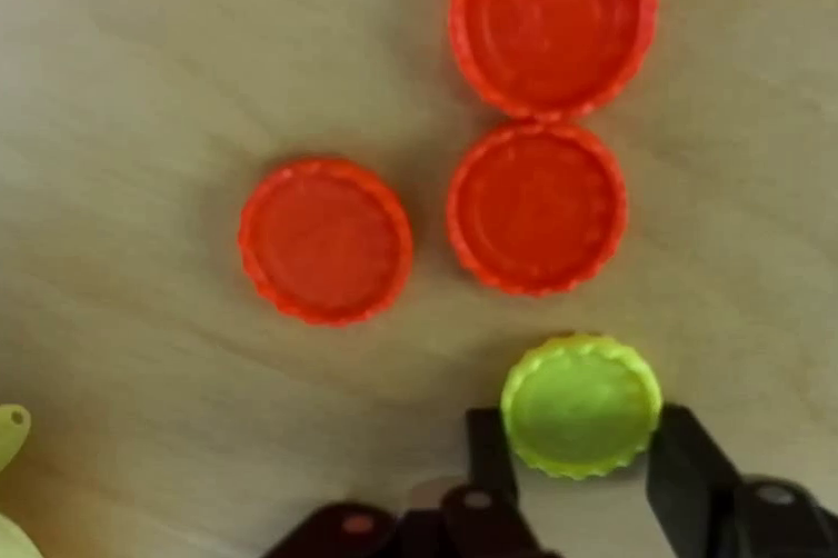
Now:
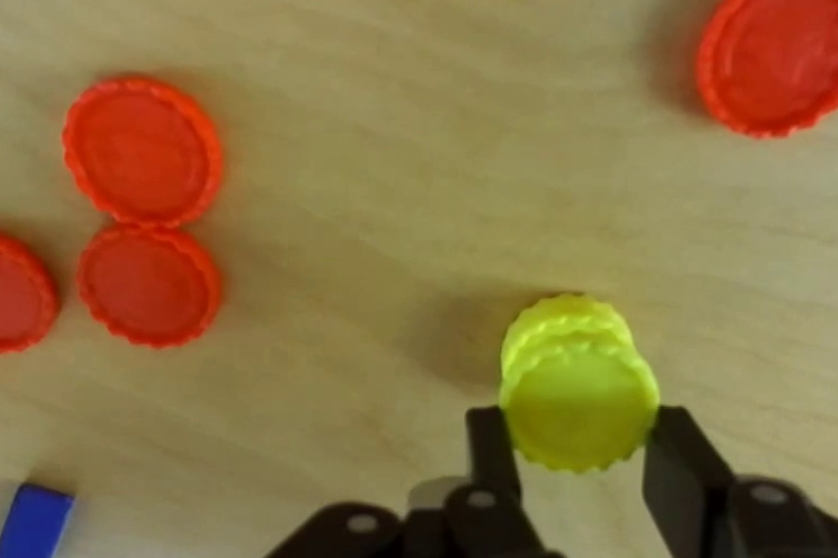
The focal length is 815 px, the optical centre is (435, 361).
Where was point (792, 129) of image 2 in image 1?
out of view
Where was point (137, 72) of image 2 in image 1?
out of view
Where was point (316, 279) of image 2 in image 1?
[751, 177]
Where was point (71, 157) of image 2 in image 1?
[456, 29]
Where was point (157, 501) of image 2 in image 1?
hidden
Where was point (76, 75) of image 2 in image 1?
out of view
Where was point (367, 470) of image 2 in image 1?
[782, 451]
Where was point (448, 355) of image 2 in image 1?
out of view
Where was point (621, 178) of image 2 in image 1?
out of view
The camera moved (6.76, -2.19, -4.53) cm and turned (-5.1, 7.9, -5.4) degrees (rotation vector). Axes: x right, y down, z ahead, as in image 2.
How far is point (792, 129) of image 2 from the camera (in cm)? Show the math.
Match in image 1: out of view, so can't triangulate
Depth by eye ≈ 16.4 cm
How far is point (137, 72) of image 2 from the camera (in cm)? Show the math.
Match in image 1: out of view, so can't triangulate
Depth by eye ≈ 16.6 cm
